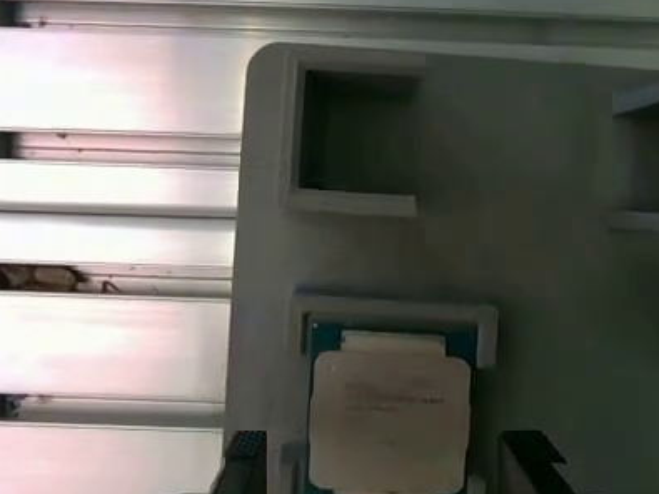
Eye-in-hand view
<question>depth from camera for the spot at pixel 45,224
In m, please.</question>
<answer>Approx. 0.201 m</answer>
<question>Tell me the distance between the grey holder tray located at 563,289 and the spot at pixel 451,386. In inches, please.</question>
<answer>Approx. 1.8 in</answer>
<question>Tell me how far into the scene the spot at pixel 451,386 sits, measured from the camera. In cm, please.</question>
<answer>Approx. 18.1 cm</answer>
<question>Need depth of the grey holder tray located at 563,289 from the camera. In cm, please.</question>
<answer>Approx. 19.3 cm</answer>
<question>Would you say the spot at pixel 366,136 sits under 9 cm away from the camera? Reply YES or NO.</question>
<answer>NO</answer>
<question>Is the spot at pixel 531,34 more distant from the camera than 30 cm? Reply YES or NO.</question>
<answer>NO</answer>
